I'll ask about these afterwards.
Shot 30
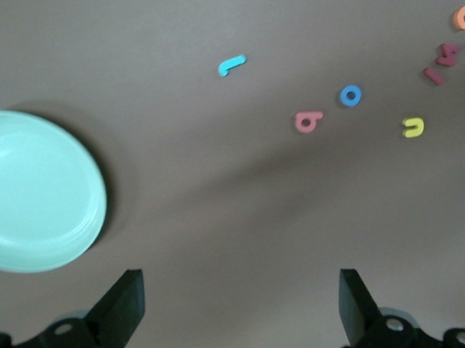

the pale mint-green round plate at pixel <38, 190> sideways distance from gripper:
Left: 26.5 centimetres.
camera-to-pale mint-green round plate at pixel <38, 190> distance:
40.2 centimetres.
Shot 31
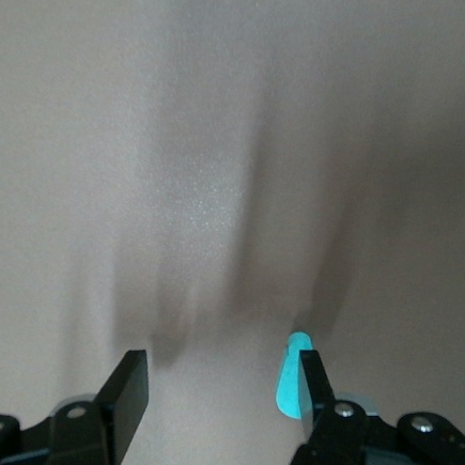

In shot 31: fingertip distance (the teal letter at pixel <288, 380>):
2.6 centimetres.
